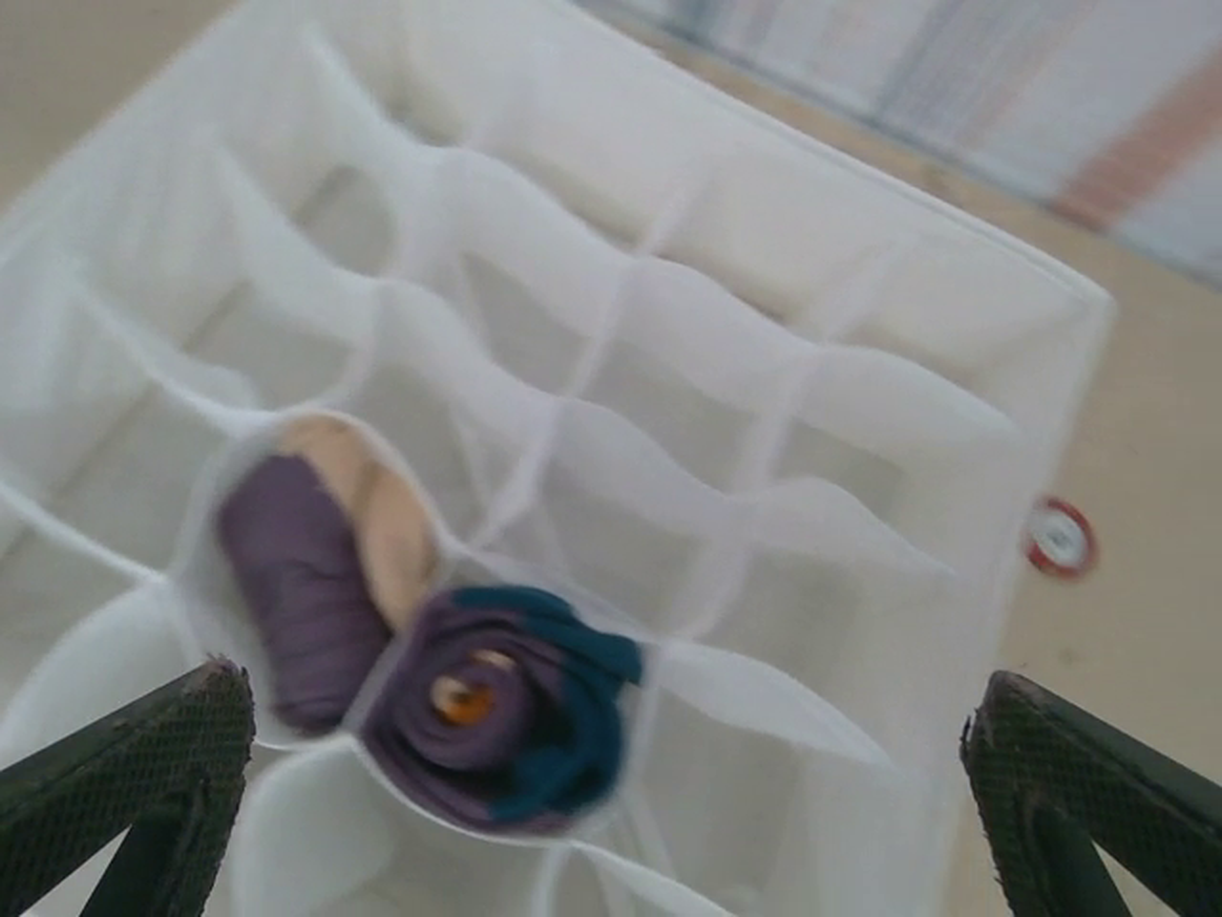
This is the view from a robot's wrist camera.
The width across the purple-teal roll near <506, 717> works out to 7.2 cm.
The 3D distance between the purple-teal roll near <506, 717> and the tan table near <1146, 497> comes to 35.5 cm.
The 3D distance between the white fabric organizer near <898, 249> and the purple-peach roll near <306, 583> comes to 24.9 cm.
The purple-teal roll near <506, 717> lies at roughly 21.4 cm from the camera.
Between the purple-peach roll near <306, 583> and the white fabric organizer near <898, 249>, the more distant from the lens is the white fabric organizer.
